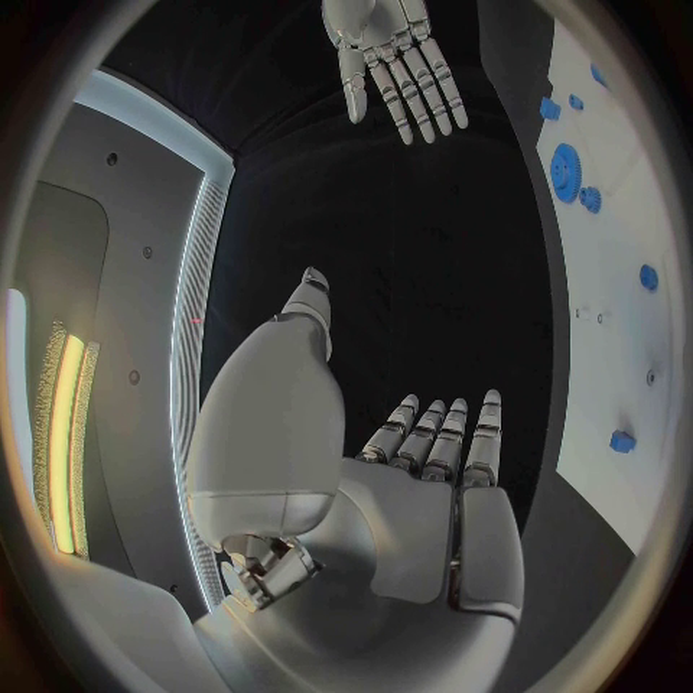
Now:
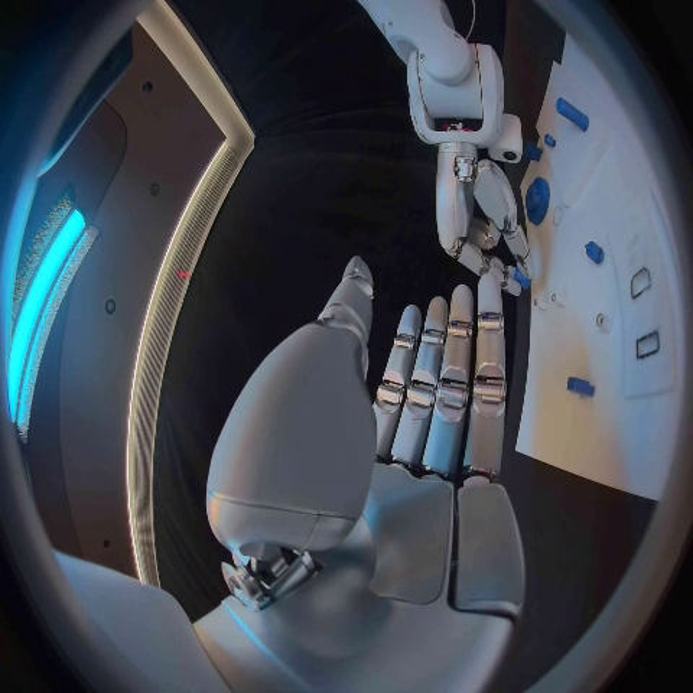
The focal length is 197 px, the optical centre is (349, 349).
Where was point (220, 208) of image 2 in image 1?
[216, 243]
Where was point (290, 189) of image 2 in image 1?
[281, 204]
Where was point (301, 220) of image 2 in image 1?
[298, 234]
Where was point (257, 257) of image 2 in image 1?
[263, 286]
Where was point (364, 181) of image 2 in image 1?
[355, 171]
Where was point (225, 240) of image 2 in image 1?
[228, 275]
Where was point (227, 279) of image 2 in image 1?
[238, 315]
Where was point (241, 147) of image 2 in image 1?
[222, 176]
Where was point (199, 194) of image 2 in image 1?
[192, 237]
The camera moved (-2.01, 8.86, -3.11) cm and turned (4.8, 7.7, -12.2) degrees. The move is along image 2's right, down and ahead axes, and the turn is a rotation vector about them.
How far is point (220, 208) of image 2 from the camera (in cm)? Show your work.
Match in image 1: (216, 243)
Lens distortion: too large to triangulate
Depth ≈ 97.1 cm
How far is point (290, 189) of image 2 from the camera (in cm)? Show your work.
Match in image 1: (281, 204)
Lens distortion: too large to triangulate
Depth ≈ 82.3 cm
